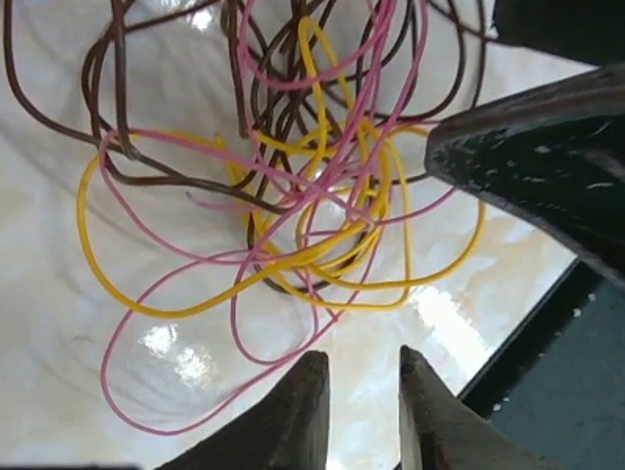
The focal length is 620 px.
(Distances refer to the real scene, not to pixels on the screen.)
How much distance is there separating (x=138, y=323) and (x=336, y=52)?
0.100m

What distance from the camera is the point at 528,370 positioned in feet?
0.830

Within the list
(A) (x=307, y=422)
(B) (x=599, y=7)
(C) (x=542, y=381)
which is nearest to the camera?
(A) (x=307, y=422)

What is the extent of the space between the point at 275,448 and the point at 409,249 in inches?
5.50

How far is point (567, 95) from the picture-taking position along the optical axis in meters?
0.099

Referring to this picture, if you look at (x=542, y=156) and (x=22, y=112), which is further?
(x=22, y=112)

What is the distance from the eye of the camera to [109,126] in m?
0.168

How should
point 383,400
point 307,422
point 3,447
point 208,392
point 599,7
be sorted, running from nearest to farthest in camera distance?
point 307,422 < point 599,7 < point 3,447 < point 208,392 < point 383,400

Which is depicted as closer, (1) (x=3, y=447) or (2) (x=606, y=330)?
(1) (x=3, y=447)

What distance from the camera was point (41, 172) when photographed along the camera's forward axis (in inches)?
6.46

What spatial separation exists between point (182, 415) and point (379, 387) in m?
0.072

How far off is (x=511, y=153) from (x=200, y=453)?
0.074 meters

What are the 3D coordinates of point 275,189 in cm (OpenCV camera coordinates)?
(-1.1, -1.4, 19.1)

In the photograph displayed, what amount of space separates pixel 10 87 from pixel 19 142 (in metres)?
0.013

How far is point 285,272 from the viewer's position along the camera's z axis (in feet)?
0.646

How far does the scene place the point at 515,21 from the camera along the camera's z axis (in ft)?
0.507

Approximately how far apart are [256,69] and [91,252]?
6.9 centimetres

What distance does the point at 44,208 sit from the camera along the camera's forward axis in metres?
0.166

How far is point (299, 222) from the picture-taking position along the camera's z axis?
7.70 inches

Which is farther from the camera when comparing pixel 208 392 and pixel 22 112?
pixel 208 392

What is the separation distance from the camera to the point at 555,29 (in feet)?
0.496

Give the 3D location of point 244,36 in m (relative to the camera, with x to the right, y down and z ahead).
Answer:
(-0.019, -0.055, 0.179)

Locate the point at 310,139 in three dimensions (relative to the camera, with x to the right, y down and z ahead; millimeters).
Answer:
(0, -28, 187)
